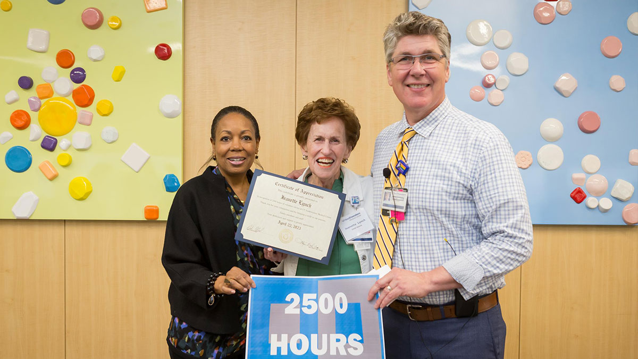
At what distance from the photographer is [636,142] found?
2846mm

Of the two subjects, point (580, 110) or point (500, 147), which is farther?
point (580, 110)

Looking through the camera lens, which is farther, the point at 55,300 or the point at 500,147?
the point at 55,300

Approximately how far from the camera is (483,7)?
2781mm

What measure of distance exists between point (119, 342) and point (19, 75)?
1906 mm

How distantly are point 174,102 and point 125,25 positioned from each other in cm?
60

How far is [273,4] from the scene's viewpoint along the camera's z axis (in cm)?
281

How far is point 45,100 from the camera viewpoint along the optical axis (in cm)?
273

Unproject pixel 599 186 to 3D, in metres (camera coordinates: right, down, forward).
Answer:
(1.92, 0.05, 2.84)

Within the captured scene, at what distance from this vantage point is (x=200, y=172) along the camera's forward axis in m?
2.80

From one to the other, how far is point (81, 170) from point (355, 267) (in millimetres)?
2086

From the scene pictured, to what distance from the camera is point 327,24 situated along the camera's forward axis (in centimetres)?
283

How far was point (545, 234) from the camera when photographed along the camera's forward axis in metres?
2.89

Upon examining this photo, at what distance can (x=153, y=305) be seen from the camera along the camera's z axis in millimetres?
2826

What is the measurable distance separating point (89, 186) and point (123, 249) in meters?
0.47

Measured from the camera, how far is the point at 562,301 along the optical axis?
2904mm

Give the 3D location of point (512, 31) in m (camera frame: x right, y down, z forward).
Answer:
(1.31, -1.00, 2.79)

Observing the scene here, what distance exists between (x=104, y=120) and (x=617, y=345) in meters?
3.88

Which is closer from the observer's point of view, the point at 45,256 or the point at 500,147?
the point at 500,147

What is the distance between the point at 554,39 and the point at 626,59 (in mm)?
527

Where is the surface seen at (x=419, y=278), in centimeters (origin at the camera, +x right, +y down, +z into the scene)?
(34, 33, 138)
